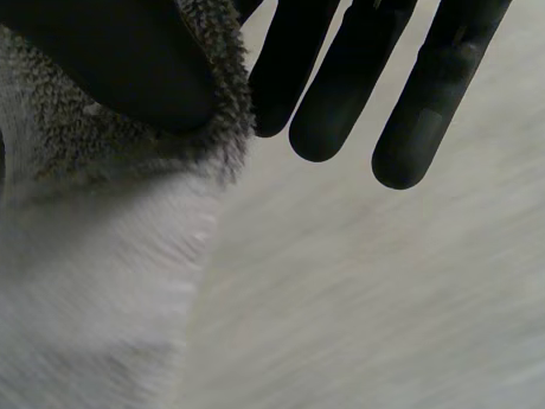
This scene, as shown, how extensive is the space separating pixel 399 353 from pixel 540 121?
32.5 centimetres

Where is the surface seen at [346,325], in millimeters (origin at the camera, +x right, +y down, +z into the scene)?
(90, 147, 583)

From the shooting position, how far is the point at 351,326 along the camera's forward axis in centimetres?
58.4

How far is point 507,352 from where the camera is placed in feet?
1.944

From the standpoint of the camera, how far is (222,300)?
57.5cm

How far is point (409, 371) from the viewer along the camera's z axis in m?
0.594

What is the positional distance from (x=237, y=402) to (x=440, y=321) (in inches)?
10.60

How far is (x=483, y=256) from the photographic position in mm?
573

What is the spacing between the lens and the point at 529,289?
580 mm

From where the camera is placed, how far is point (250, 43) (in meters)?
0.529

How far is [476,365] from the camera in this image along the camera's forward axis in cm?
59.5

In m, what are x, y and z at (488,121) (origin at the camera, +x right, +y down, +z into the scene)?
(0.254, -0.098, 0.549)

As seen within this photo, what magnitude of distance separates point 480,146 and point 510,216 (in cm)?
9.2

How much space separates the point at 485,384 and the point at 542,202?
236 millimetres

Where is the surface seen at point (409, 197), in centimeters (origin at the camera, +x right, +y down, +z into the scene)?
(16.2, -0.9, 56.1)

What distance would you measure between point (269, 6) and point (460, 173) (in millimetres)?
297

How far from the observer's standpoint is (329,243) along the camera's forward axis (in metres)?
0.567

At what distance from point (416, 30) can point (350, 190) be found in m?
0.201
